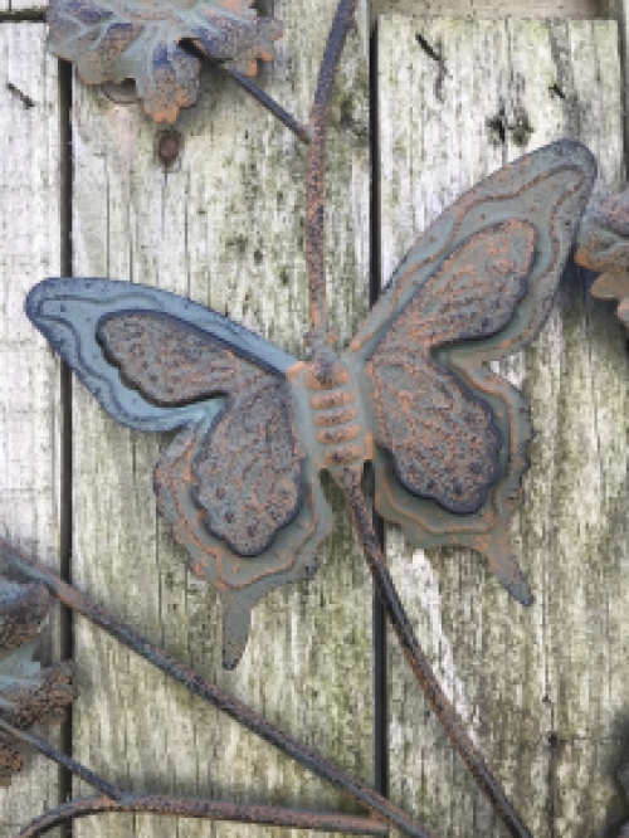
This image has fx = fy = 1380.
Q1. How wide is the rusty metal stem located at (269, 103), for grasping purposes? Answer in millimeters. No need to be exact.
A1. 4 millimeters

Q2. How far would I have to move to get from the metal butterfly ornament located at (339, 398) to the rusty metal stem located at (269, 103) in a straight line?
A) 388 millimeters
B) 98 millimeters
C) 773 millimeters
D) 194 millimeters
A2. B

